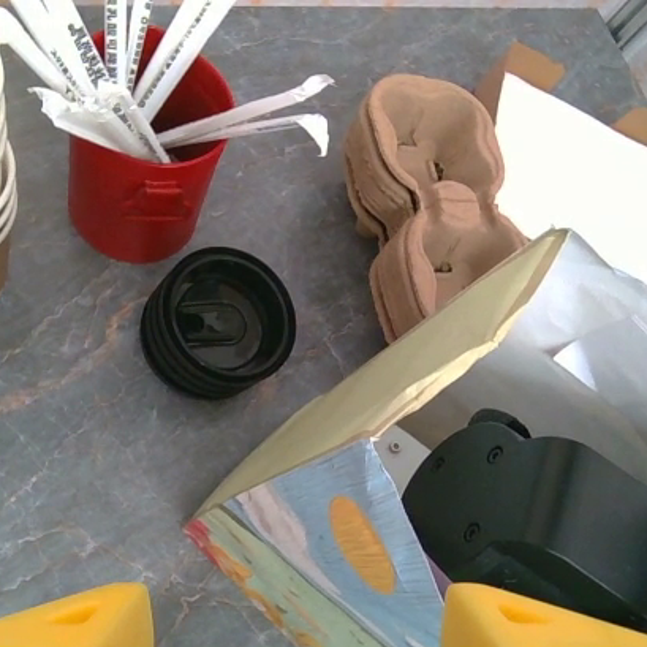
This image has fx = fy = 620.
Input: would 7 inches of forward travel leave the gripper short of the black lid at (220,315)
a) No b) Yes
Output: b) Yes
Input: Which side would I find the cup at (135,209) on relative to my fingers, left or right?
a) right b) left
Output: b) left
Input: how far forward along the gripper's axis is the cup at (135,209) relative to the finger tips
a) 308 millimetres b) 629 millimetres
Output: a) 308 millimetres
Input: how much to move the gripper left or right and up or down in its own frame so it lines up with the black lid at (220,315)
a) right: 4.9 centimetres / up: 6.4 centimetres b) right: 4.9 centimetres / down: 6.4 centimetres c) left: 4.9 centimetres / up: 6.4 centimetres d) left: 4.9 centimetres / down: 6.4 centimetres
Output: d) left: 4.9 centimetres / down: 6.4 centimetres
